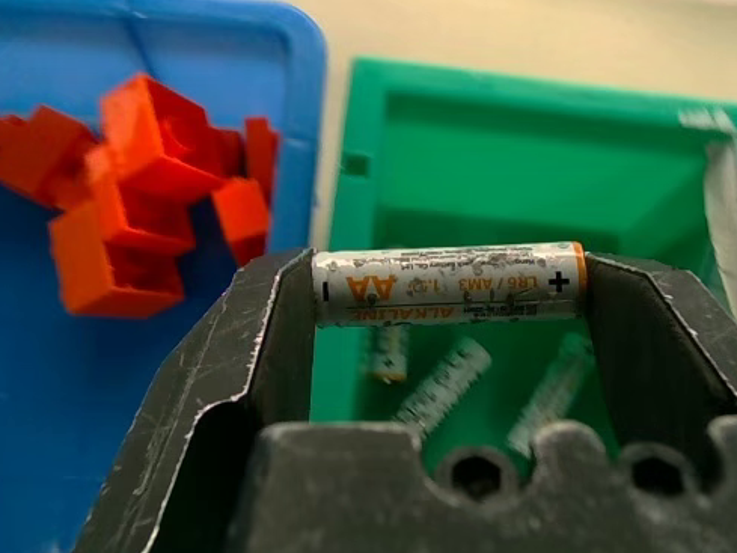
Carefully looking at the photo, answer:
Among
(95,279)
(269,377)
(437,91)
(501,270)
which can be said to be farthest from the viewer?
(95,279)

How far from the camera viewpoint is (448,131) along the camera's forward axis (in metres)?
0.169

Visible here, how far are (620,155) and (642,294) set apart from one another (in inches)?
4.29

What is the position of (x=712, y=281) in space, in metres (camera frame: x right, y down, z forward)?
(0.097, 0.001, 0.162)

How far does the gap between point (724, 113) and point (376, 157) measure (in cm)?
10.0

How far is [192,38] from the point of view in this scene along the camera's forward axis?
19.3 centimetres

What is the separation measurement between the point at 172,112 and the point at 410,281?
128 millimetres

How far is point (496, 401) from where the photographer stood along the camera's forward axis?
21.4 cm

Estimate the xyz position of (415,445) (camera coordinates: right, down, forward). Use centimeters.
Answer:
(0.4, 1.6, 5.7)

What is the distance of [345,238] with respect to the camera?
0.143 meters

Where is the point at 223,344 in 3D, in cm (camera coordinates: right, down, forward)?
(-1.6, 0.7, 6.7)

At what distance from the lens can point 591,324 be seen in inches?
3.86

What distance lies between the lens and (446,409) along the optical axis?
0.212 metres

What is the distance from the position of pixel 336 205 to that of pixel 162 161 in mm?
69

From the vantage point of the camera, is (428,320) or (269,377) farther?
(428,320)

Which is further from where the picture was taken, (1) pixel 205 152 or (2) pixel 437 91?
(1) pixel 205 152

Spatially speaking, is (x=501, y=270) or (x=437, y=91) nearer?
(x=501, y=270)

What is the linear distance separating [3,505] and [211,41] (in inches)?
6.40

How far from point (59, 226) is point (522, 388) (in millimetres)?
165

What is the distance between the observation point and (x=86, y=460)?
0.661 ft

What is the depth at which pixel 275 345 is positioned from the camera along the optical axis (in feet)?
0.225

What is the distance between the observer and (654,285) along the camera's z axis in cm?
7.4

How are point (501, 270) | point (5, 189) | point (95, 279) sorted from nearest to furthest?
point (501, 270) → point (95, 279) → point (5, 189)
